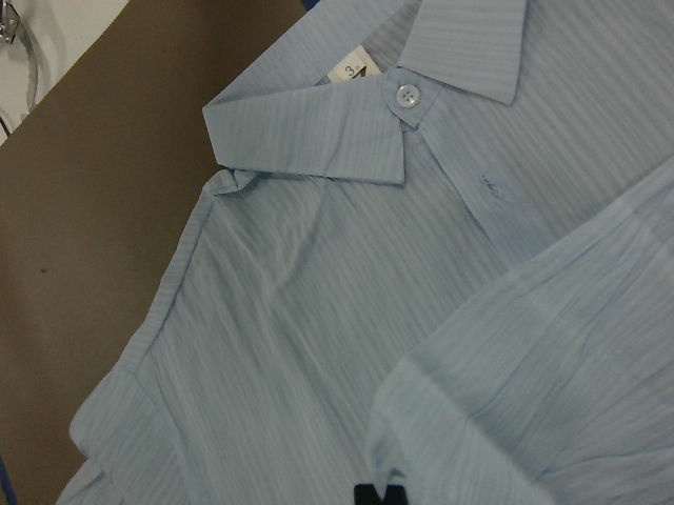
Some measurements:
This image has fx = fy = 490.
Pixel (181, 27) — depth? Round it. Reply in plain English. Looking through the camera, pixel (181, 27) is about 33 cm away.
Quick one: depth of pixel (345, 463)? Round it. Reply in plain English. Looking through the camera, pixel (345, 463) is about 26 cm away.
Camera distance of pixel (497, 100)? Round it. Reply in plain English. Looking through the camera, pixel (497, 100) is about 24 cm away.
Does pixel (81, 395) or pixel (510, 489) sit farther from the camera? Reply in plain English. Between pixel (81, 395) and pixel (510, 489), the more distant from the lens is pixel (81, 395).
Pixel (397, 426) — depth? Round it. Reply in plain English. The camera is separated from pixel (397, 426) by 21 cm.
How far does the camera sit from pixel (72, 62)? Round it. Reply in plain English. Pixel (72, 62) has a depth from the camera of 52 cm.
